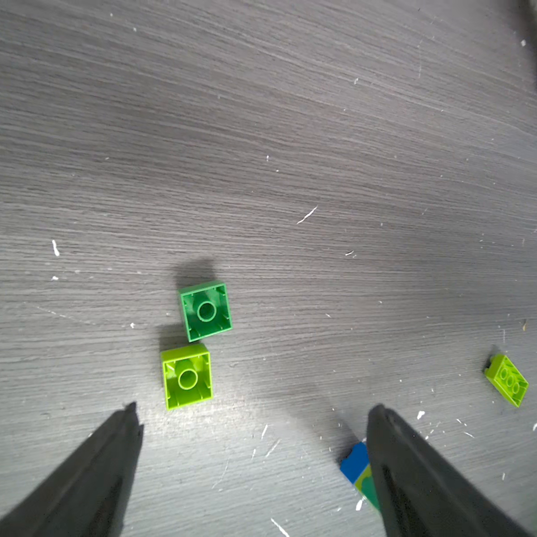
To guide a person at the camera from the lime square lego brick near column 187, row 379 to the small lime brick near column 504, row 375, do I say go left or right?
right

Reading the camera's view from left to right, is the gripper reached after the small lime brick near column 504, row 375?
no

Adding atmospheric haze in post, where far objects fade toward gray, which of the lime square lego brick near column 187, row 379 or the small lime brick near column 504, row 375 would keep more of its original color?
the lime square lego brick

